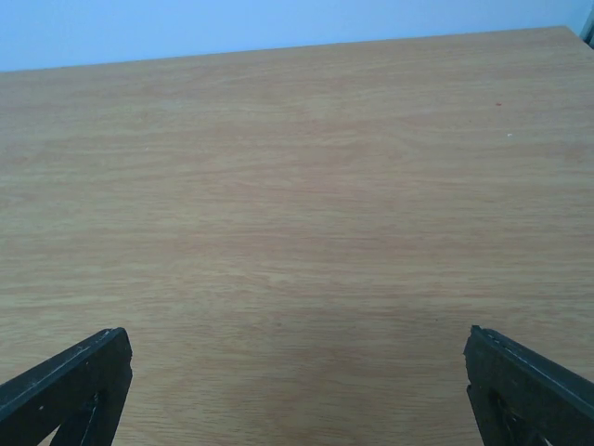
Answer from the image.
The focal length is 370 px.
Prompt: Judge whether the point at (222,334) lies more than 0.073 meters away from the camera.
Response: Yes.

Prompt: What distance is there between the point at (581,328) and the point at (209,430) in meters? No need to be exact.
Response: 0.17 meters.

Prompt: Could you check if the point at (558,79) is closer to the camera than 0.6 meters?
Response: Yes.

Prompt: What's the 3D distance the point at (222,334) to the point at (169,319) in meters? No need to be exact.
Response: 0.03 meters.

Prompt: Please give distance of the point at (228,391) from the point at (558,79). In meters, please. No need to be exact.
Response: 0.35 meters.

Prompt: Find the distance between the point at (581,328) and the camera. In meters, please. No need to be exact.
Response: 0.16 meters.

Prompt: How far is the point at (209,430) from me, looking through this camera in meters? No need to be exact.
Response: 0.15 meters.

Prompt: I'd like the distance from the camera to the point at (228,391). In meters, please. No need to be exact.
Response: 0.16 meters.

